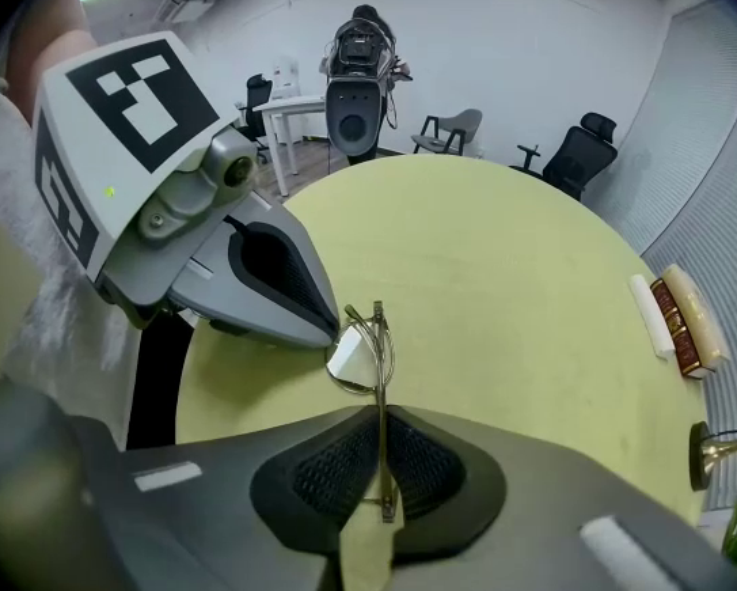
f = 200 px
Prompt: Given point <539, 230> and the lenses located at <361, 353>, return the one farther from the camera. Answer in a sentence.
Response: It's point <539, 230>.

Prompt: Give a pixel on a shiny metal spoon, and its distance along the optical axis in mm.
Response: There isn't a shiny metal spoon in this view.

